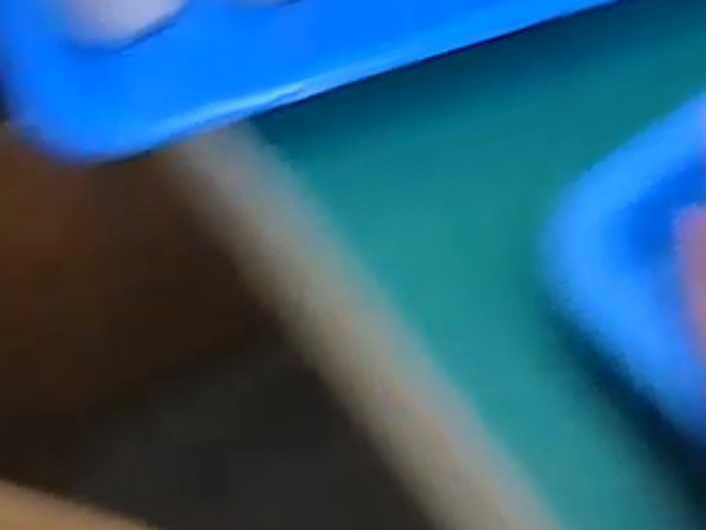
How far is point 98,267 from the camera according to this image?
86.7cm

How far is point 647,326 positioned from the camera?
0.411m

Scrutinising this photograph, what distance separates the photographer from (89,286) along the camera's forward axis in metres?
0.874

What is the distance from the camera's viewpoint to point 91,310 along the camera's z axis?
2.888 ft

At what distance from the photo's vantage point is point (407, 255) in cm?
64.0

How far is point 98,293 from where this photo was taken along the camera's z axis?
2.874 feet

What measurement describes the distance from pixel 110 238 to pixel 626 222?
49.3cm

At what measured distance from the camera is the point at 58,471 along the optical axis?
0.917 m

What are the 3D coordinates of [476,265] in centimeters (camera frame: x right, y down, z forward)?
(5.3, 0.0, 63.3)

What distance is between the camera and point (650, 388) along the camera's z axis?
0.403 m

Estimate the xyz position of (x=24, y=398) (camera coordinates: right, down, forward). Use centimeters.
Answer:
(-21.5, 8.8, 89.8)

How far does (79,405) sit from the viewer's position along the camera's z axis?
903 mm

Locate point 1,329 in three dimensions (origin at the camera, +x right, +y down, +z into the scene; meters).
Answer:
(-0.227, 0.042, 0.880)
